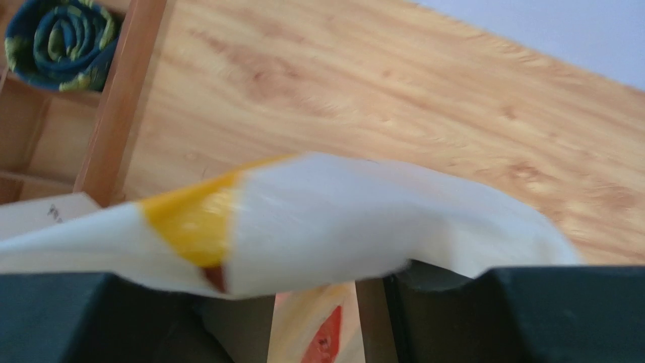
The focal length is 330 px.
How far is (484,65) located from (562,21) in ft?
0.337

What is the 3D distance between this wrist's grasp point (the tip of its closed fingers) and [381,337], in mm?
75

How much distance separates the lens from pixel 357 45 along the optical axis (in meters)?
0.368

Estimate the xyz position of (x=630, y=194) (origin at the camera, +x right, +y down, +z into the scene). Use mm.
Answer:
(362, 17, 373)

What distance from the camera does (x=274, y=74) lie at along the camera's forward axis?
354 mm

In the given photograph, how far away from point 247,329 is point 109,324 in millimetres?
50

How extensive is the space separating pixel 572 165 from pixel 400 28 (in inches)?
9.97

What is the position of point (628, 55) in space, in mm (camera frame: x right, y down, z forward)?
(363, -146, 377)

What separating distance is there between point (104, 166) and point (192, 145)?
0.081 metres

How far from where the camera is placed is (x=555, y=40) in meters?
0.378

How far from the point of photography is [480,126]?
36.8 centimetres

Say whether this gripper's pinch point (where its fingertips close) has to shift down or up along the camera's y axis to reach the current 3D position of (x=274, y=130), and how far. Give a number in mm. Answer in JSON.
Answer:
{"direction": "up", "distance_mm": 70}

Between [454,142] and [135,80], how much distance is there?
343 millimetres

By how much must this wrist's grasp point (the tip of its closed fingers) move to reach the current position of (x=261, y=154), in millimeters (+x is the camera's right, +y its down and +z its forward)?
(-58, -44, 191)

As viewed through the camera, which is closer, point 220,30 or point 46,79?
point 46,79

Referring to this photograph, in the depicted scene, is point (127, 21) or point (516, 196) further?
point (516, 196)

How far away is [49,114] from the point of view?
0.323 m

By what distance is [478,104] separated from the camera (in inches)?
14.62

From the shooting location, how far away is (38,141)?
1.044ft

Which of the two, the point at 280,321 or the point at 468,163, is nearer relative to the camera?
the point at 280,321

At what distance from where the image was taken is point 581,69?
1.279 feet

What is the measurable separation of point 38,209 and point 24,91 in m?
0.141

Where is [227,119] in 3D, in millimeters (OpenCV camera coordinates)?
(-96, -64, 343)

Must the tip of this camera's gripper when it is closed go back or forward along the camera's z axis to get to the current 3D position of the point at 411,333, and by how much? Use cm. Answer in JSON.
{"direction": "back", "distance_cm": 9.0}

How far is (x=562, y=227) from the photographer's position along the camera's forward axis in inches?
14.18
